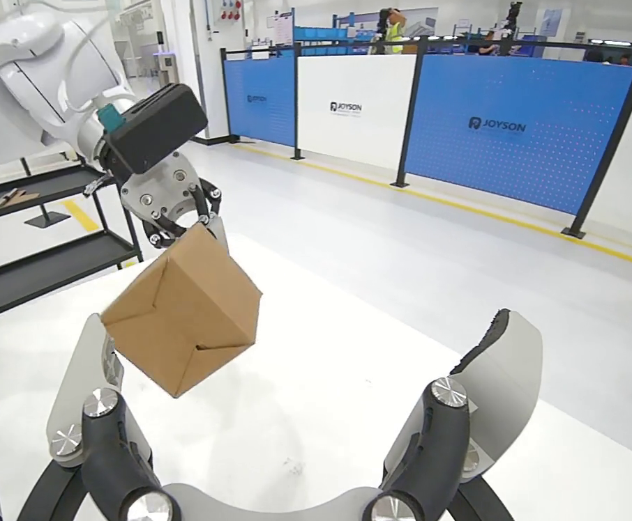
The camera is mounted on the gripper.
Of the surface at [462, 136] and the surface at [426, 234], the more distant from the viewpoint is the surface at [462, 136].
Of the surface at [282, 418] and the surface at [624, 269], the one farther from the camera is the surface at [624, 269].
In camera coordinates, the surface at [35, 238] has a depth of 220 cm.
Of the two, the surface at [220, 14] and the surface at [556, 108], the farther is the surface at [220, 14].
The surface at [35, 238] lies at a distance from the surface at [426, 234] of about 278 cm.
